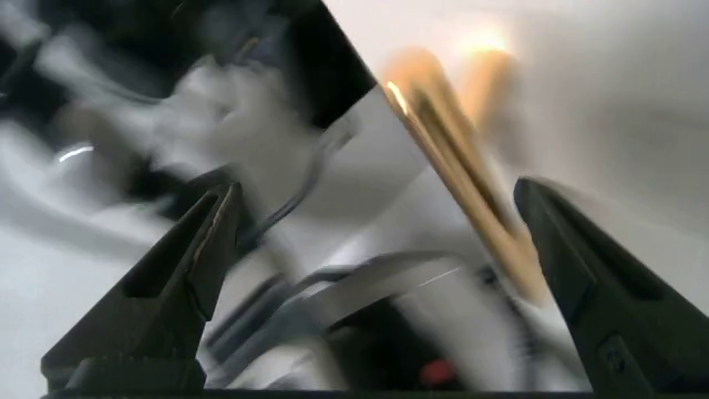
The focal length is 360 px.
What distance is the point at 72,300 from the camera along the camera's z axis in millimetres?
681

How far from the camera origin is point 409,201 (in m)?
0.928

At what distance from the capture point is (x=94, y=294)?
2.272ft

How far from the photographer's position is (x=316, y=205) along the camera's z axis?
2.742 feet

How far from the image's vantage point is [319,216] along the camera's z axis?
85.8 centimetres

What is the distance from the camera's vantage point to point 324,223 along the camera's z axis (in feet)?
2.870

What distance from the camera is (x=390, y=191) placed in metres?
0.888
